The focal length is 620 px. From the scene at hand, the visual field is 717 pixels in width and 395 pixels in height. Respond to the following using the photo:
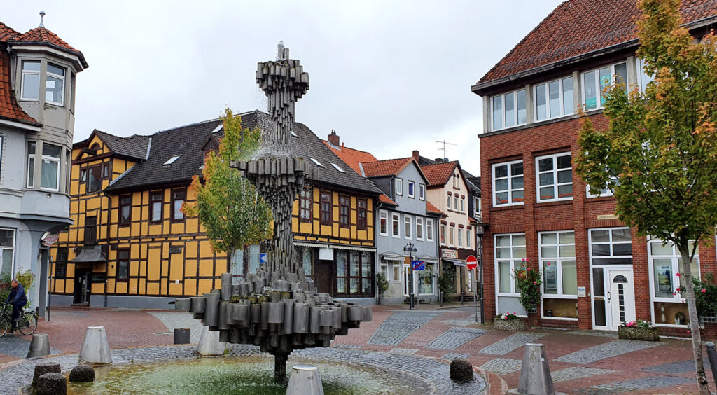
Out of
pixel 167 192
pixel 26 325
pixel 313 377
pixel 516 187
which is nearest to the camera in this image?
pixel 313 377

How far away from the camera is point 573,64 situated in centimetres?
2103

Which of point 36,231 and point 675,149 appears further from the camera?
point 36,231

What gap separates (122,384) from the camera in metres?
10.2

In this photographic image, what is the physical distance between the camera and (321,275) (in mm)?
33969

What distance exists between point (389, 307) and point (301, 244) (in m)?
6.64

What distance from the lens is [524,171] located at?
22203mm

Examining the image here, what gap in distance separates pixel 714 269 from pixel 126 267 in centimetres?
2810

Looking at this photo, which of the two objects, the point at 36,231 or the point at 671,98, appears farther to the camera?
the point at 36,231

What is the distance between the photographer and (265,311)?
31.2 ft

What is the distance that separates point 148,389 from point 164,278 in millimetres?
23493

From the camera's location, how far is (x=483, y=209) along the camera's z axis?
2342 centimetres

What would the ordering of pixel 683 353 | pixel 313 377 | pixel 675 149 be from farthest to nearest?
pixel 683 353, pixel 675 149, pixel 313 377

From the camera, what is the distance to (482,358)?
15.0 m

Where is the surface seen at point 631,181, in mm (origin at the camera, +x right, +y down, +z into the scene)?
(4356, -263, 9938)

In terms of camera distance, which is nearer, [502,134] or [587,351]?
[587,351]

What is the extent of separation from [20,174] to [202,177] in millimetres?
10420

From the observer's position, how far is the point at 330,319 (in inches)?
369

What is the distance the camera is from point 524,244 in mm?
22406

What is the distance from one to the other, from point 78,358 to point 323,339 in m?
6.21

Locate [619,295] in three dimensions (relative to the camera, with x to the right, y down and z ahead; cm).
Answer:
(835, 315, 1991)

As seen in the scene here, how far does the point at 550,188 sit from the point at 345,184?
51.5ft

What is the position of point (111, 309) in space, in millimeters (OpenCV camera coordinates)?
(-12881, 5828, 32469)
